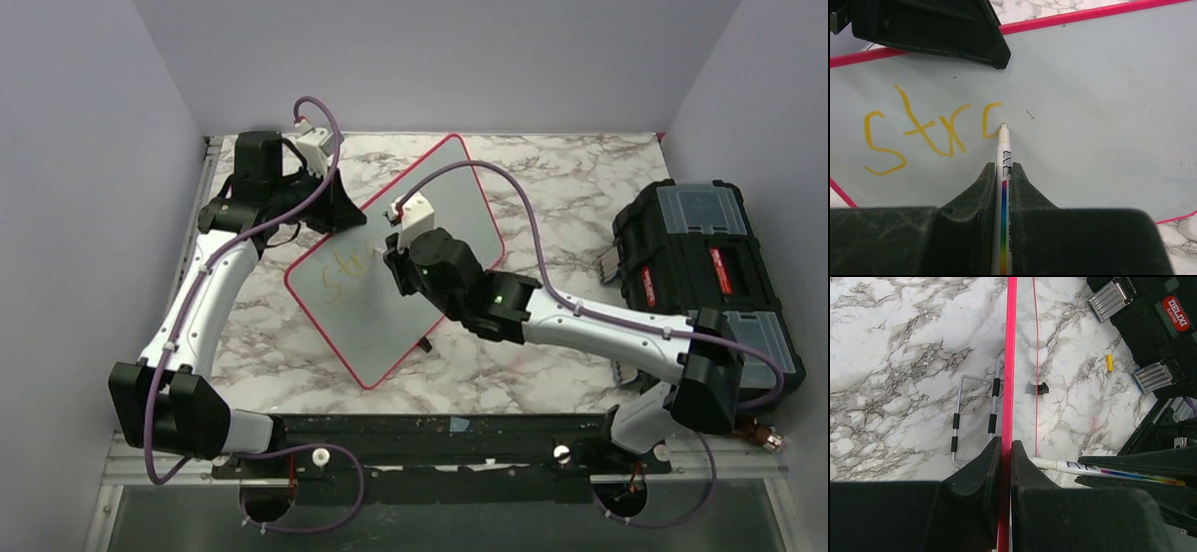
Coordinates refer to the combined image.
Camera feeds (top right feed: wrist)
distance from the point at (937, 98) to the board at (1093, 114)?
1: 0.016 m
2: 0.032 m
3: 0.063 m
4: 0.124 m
4
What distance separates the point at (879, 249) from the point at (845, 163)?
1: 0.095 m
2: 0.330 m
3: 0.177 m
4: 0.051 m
3
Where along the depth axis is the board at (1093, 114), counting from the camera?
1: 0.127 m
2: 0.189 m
2
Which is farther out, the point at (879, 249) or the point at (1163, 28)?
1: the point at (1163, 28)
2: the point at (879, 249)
1
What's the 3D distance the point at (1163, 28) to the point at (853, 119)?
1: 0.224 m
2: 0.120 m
1
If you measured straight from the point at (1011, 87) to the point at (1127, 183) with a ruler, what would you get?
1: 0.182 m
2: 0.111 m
1
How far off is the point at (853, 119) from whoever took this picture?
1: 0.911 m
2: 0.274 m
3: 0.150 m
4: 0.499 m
3
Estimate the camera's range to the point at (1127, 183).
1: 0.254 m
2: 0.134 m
1
